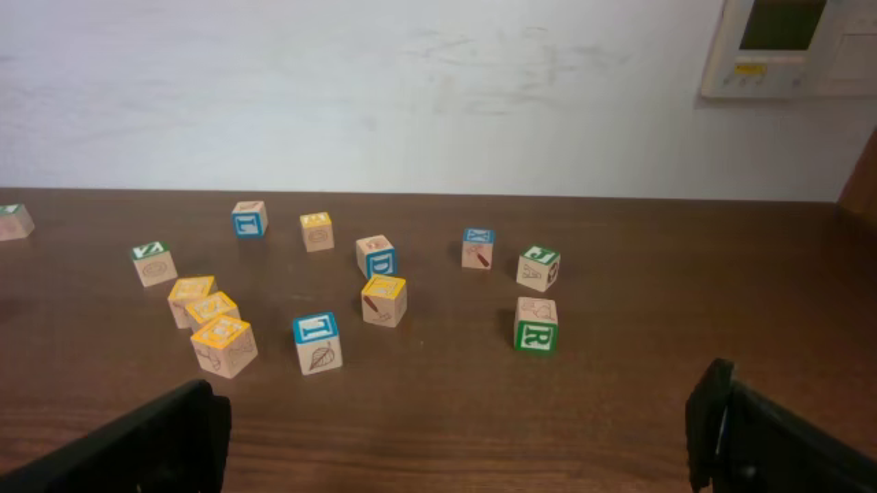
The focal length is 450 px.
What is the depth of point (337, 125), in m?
0.585
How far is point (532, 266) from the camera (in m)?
0.417
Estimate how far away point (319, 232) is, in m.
0.479
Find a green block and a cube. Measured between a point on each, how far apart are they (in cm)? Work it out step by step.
Green block: pixel (537, 333), depth ≈ 34.2 cm
Cube: pixel (385, 292), depth ≈ 36.6 cm
Offset in the image plane ≈ 12.3 cm
Depth offset = 36.6 − 34.2 = 2.4 cm
Straight-line distance = √(offset in the image plane² + depth offset²) = √(12.3² + 2.4²) = 12.5 cm
